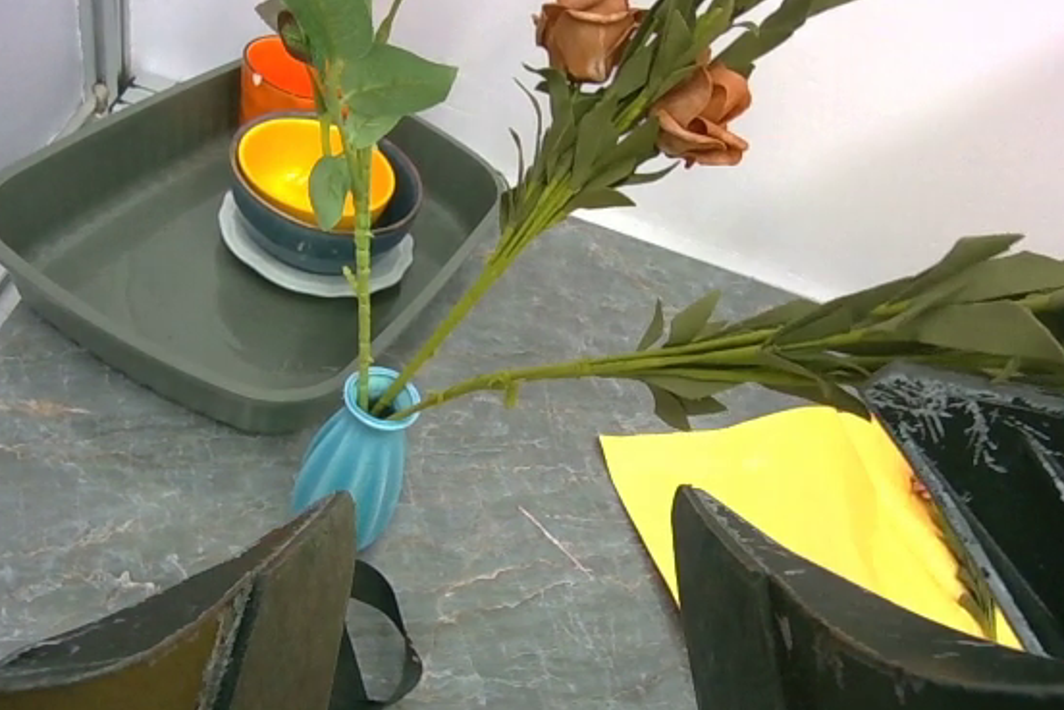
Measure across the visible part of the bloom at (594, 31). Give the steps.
Real size ~ 3.6 cm
Opposite edges: (549, 4), (624, 49)
Size in the image = sqrt((624 - 549)**2 + (49 - 4)**2) = 87 px
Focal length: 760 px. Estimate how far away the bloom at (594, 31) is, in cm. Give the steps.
Depth = focal length * real size / size in the image = 760 * 3.6 / 87 = 31.4 cm
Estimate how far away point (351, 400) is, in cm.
36.5
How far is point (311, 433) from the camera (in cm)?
49.7
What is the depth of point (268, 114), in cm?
56.6
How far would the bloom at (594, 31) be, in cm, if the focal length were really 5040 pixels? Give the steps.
Depth = focal length * real size / size in the image = 5040 * 3.6 / 87 = 208.6 cm
